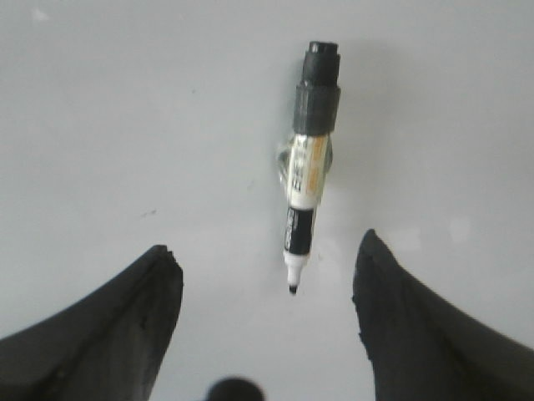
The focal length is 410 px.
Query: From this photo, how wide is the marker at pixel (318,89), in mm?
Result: 18 mm.
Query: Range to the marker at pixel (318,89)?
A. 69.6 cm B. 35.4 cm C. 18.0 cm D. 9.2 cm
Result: C
